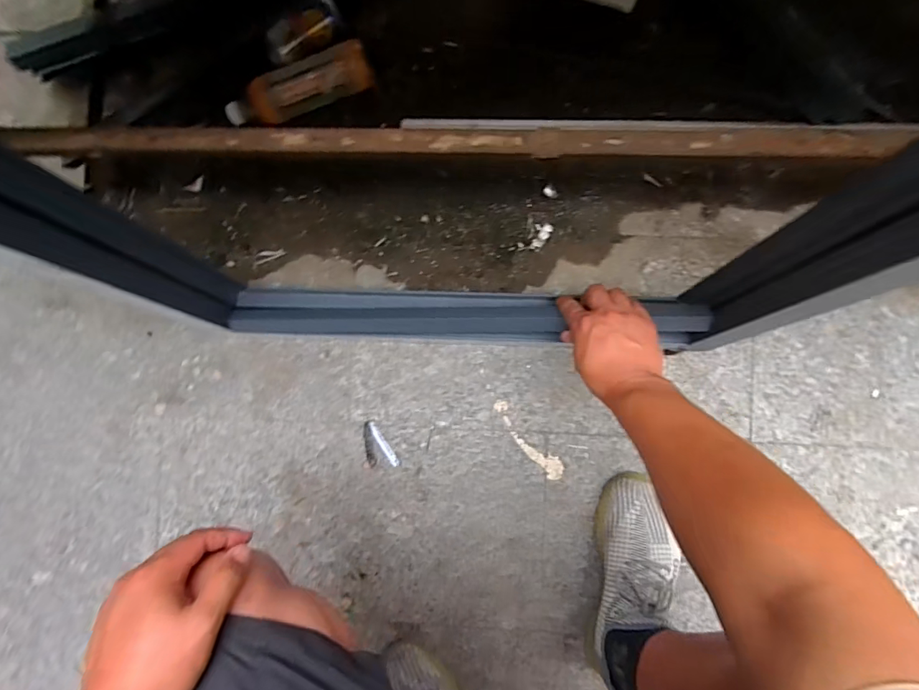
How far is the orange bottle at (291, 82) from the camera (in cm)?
69.1
